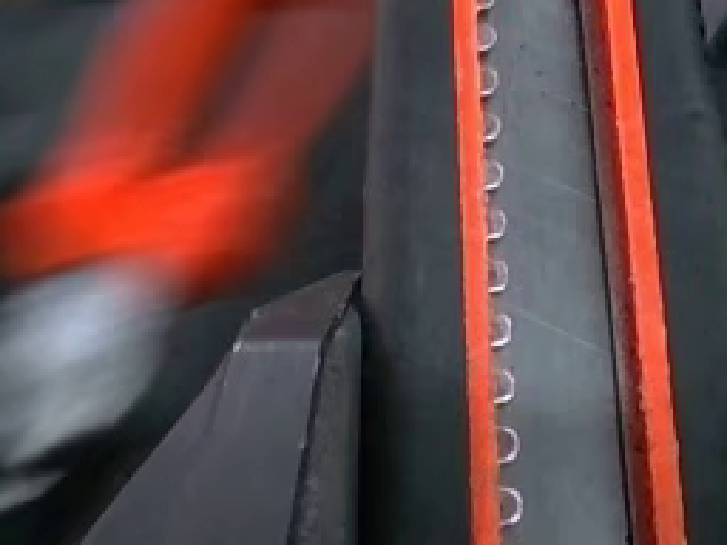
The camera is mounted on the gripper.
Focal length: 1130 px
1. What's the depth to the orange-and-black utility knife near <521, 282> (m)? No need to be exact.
Around 0.09 meters.
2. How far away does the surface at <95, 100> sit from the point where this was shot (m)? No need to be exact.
Around 0.22 meters.
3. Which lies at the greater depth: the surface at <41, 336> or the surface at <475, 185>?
The surface at <41, 336>.
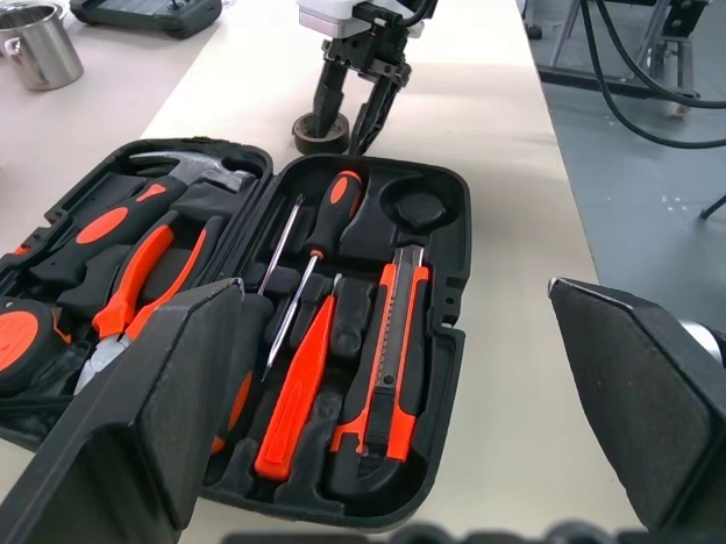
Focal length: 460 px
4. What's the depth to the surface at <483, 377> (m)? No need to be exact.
Around 0.25 meters.
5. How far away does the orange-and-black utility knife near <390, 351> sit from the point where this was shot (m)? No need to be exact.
Around 0.25 meters.
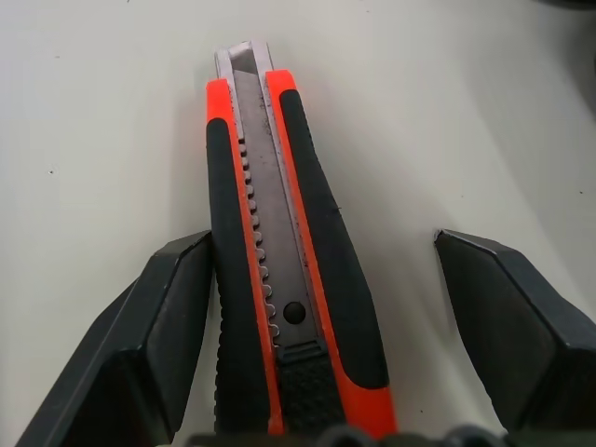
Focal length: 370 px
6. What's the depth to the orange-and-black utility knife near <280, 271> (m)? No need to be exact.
Around 0.09 meters.
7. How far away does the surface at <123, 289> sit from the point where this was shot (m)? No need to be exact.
Around 0.09 meters.
